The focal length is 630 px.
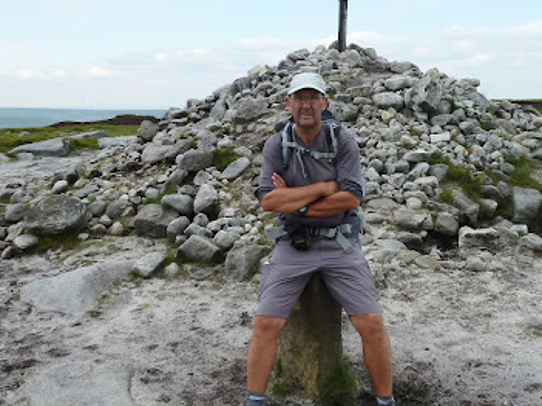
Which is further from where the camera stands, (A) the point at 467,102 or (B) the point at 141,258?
(A) the point at 467,102

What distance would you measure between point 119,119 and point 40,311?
49.4 meters

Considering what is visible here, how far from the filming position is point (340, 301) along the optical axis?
234 inches

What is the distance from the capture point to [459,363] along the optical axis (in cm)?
707

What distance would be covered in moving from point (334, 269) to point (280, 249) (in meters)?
0.59

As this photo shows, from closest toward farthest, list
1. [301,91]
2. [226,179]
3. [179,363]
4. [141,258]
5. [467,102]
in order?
[301,91] → [179,363] → [141,258] → [226,179] → [467,102]

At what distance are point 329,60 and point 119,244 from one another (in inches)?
310

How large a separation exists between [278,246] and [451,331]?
3039 mm

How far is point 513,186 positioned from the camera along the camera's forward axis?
12723 mm

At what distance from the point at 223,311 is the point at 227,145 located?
5768mm

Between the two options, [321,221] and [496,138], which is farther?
[496,138]

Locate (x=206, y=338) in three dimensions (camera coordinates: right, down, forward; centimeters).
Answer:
(-80, 169, 794)

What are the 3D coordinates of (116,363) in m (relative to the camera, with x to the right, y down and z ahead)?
(-1.77, 1.85, 7.39)

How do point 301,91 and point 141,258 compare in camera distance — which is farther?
point 141,258

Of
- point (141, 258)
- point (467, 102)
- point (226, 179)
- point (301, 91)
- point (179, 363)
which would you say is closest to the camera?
point (301, 91)

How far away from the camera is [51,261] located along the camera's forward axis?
37.0 feet

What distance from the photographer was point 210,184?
41.2ft

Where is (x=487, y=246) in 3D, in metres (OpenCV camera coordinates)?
(3.77, 0.75, 10.79)

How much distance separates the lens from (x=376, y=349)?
18.8 ft

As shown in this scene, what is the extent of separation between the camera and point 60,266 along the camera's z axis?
11.0 metres

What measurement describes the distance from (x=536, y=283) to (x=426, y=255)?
1743 mm

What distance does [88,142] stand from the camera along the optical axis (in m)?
31.6

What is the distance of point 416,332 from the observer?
7.85 meters
